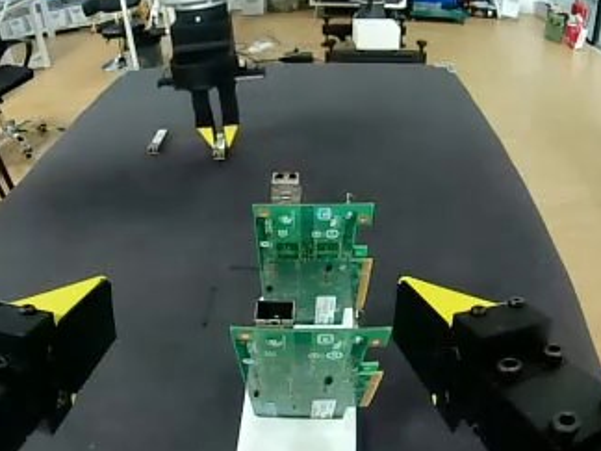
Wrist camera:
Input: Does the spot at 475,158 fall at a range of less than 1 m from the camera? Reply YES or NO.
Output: YES
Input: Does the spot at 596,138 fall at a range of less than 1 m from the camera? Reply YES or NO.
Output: NO
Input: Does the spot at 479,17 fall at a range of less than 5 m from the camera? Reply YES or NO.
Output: YES
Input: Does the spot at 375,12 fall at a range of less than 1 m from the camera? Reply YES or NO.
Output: NO
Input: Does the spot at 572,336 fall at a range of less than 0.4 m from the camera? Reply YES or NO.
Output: YES
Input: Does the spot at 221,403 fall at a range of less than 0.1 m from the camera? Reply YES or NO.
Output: NO
